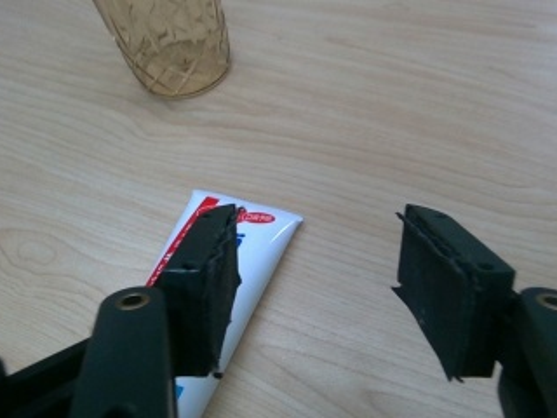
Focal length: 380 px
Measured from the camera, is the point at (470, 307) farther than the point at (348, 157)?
nope
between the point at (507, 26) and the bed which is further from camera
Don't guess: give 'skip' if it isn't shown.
skip
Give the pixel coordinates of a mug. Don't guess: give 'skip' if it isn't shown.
(167, 42)
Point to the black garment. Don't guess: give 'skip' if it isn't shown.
skip
